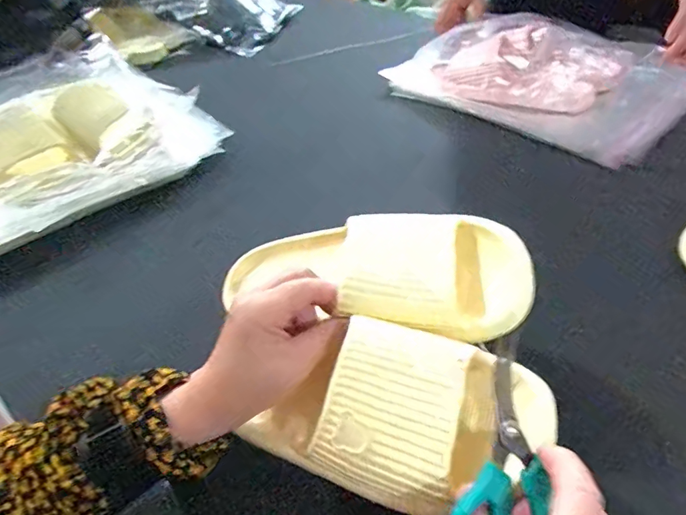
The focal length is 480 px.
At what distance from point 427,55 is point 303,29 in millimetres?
368

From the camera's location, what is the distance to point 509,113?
0.679 m

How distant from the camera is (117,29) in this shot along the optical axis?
1093mm

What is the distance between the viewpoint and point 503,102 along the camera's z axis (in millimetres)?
692

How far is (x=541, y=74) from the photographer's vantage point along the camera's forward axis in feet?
2.105

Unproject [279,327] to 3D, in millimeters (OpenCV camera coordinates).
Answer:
(-41, 45, 313)

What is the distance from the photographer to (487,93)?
0.702m

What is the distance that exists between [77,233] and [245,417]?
40.3 cm

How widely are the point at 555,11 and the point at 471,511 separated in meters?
0.987

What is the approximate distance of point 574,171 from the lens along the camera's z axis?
2.004 ft

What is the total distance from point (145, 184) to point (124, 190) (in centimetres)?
2.6

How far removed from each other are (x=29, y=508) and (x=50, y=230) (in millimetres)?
360

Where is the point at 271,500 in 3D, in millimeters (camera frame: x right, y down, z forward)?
(-50, 173, 343)

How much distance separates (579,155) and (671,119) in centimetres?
14.6

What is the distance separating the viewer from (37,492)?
11.85 inches

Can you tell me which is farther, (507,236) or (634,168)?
(634,168)

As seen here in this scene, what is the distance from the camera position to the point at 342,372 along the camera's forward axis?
28.9 cm

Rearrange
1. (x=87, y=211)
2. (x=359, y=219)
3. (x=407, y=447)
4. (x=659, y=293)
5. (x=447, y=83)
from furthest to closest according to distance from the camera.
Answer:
(x=447, y=83), (x=87, y=211), (x=659, y=293), (x=359, y=219), (x=407, y=447)

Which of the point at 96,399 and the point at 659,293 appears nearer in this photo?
the point at 96,399

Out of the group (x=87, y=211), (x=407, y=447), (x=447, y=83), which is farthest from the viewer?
(x=447, y=83)

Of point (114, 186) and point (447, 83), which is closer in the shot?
point (114, 186)

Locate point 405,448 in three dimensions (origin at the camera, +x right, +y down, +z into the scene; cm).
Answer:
(3.6, 11.1, 27.9)

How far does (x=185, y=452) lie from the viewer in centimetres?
31.2
